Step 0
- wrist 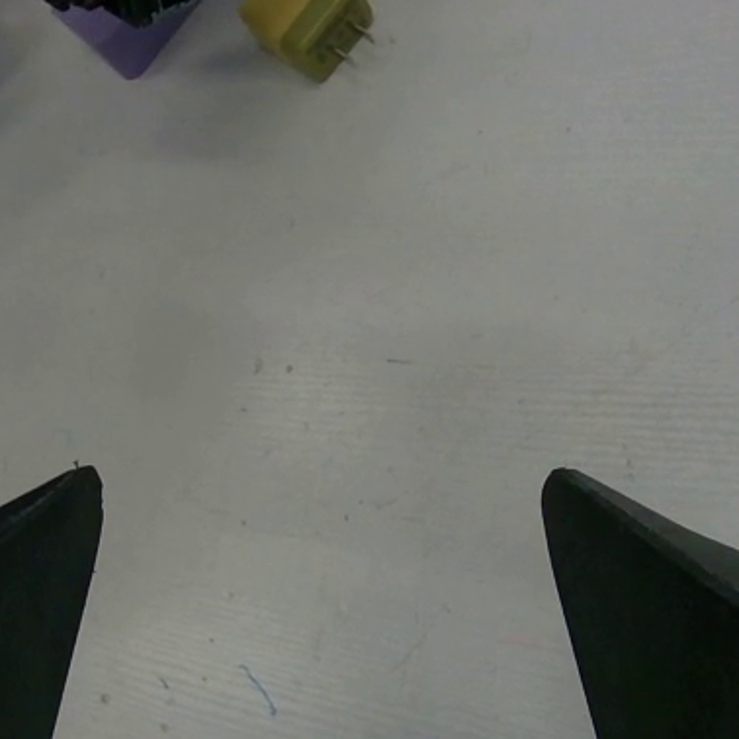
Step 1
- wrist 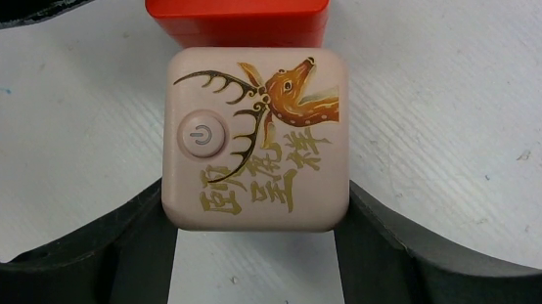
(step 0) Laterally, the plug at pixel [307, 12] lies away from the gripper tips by 8 mm to the left.
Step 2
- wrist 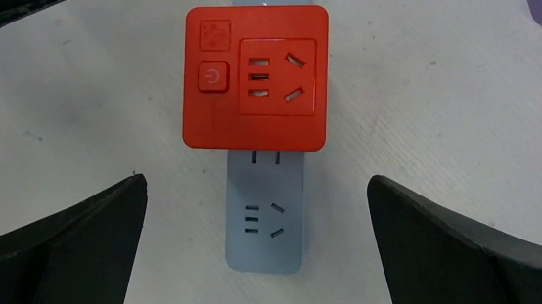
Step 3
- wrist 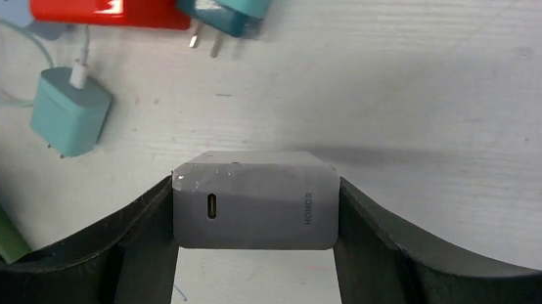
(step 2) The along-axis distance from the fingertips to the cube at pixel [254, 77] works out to 37 mm.
